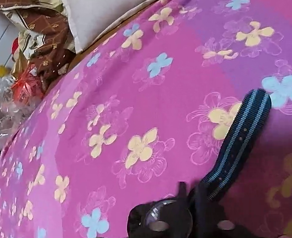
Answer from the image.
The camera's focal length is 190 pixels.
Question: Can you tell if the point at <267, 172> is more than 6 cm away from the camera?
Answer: yes

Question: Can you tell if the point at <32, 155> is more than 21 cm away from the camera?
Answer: yes

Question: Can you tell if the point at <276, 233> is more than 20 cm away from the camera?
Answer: no

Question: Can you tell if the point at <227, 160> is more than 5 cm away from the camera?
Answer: yes

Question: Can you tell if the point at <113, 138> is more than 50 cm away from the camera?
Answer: no

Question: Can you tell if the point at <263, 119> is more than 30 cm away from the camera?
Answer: no

